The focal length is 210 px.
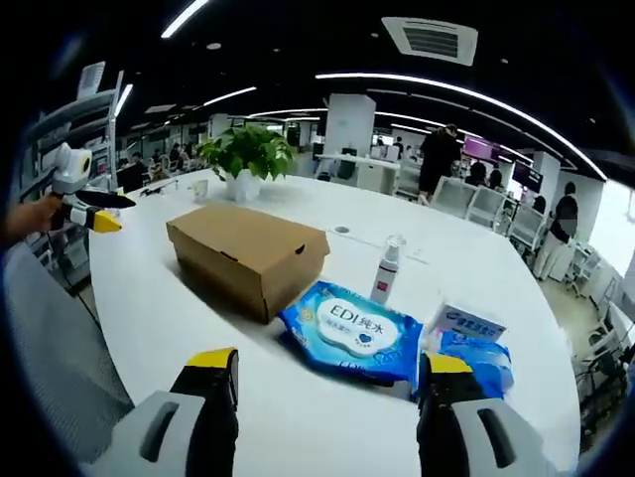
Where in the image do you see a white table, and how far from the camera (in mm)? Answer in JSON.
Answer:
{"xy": [198, 328], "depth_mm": 249}

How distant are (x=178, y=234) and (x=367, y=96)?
6.24 meters

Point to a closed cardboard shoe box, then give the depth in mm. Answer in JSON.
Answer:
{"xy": [246, 253], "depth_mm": 262}

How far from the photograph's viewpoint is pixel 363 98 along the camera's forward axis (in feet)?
14.62

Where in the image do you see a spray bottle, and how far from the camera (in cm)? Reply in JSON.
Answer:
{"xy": [387, 270], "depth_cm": 28.6}

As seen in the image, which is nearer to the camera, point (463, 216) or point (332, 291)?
point (332, 291)

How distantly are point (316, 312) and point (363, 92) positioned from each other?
612.9cm

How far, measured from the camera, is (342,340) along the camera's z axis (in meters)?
0.23

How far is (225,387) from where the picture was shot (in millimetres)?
69

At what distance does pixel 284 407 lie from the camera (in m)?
0.18

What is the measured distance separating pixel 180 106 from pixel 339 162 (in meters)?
5.02

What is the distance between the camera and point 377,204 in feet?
2.85

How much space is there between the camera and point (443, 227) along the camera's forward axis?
2.386 ft

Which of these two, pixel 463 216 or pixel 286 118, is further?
pixel 286 118

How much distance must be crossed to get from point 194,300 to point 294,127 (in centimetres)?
602.9

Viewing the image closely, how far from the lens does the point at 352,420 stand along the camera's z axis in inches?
6.74

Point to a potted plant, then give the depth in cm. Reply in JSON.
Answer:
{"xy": [243, 159], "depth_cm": 63.4}

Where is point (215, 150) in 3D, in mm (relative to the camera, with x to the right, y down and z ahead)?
(-401, -378, 612)

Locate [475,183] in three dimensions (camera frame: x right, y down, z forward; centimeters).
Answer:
(184.6, -89.4, 202.1)

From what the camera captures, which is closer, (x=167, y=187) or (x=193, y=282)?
(x=193, y=282)

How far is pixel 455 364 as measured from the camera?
79 millimetres
